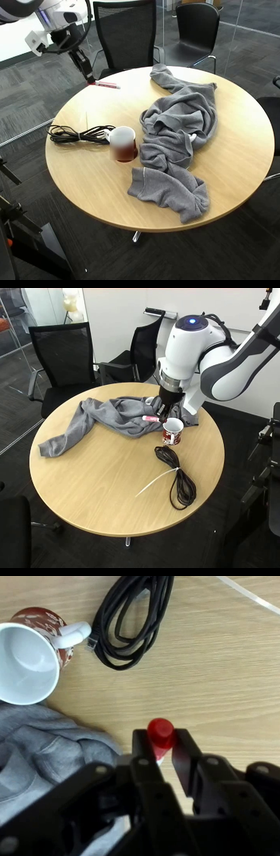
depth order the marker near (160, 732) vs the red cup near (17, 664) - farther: The red cup
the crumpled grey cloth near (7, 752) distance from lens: 38 cm
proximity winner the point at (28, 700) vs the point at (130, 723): The point at (28, 700)
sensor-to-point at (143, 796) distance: 10 cm
